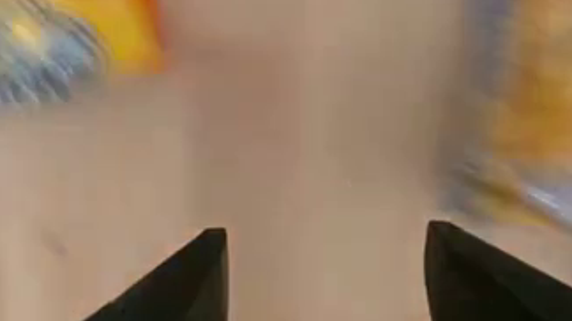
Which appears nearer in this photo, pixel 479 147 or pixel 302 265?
pixel 479 147

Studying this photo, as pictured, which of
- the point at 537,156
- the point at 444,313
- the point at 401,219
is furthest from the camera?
the point at 401,219

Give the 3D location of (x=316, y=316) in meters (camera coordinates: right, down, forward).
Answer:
(0.012, 0.064, 0.236)

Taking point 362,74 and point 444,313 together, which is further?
point 362,74

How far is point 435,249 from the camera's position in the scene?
0.101 metres

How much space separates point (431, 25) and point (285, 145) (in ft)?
0.226

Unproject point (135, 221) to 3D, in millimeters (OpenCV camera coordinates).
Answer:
(-64, 26, 239)

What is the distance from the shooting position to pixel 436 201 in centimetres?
21.8

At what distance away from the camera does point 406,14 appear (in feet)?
0.674

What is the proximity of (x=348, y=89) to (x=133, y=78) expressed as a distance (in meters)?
0.085

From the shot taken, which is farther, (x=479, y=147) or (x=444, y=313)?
(x=479, y=147)

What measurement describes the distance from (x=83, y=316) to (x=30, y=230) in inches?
1.79

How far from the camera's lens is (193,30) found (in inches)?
8.58

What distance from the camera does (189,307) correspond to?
0.239 ft

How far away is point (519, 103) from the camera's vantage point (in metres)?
0.179

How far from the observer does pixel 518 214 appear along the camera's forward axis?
0.188 meters

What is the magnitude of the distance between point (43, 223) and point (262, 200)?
0.099 meters

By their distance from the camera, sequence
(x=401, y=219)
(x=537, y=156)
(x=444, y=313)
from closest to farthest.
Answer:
(x=444, y=313) → (x=537, y=156) → (x=401, y=219)

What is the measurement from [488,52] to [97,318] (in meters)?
0.157

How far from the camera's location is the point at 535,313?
0.071 meters

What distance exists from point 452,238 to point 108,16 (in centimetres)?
15.1

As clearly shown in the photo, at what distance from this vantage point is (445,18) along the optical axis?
20.4cm

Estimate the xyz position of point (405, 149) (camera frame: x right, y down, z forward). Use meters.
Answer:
(0.044, -0.004, 0.216)
